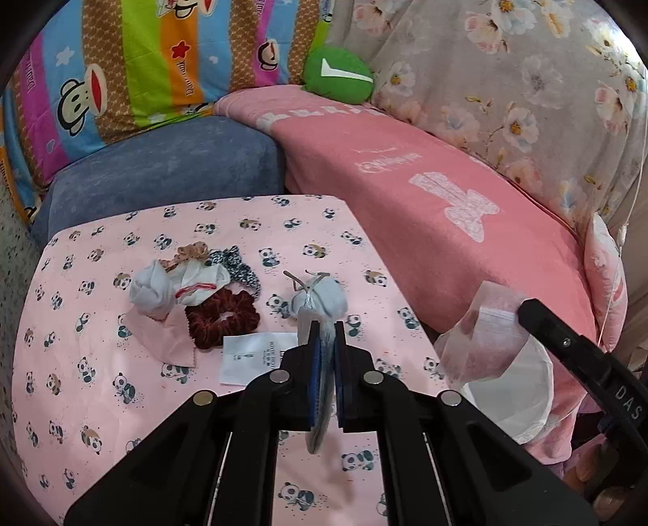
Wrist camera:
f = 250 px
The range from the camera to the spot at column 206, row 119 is 73.2 centimetres.
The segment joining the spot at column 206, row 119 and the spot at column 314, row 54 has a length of 59.9 centimetres.
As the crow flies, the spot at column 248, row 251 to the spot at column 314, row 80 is 102.3 centimetres.
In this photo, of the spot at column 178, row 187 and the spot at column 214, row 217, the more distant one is the spot at column 178, row 187.
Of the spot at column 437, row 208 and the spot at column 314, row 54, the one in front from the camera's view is the spot at column 437, row 208.
